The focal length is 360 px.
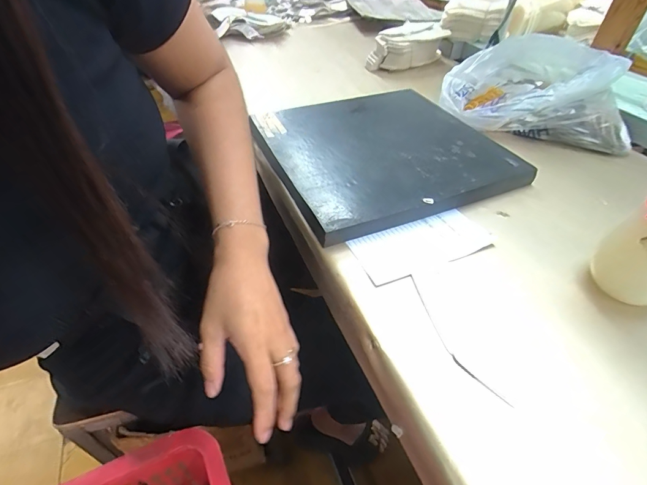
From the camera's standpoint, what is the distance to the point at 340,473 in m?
0.822

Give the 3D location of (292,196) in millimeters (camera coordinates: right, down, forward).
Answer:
(-39, -58, 451)

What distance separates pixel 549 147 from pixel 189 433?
0.632m

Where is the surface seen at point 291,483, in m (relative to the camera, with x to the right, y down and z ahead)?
(-0.072, 0.552, 0.826)

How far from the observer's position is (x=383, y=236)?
40.7 centimetres

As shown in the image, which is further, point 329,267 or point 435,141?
point 435,141

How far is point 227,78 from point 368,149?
22.2cm

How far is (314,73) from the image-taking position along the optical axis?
2.791 feet

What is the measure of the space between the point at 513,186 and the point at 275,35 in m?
0.786

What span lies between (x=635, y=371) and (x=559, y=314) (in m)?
0.069

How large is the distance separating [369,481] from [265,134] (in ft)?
2.550

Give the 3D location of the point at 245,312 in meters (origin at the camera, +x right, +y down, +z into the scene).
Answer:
(-0.064, 0.058, 0.296)

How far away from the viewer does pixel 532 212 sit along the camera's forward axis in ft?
1.423

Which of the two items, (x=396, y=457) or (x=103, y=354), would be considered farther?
(x=396, y=457)

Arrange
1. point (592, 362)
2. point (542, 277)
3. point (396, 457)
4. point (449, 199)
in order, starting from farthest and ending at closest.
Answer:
point (396, 457), point (449, 199), point (542, 277), point (592, 362)

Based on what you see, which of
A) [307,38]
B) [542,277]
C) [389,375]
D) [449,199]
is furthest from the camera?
[307,38]

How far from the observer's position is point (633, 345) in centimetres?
31.9

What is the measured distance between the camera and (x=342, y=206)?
1.334 ft

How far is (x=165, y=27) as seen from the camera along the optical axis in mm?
262

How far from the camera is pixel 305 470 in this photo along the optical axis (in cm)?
82.9

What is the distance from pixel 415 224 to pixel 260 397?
0.251 m

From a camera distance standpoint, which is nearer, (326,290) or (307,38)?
(326,290)

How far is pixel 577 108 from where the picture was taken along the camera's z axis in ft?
1.775
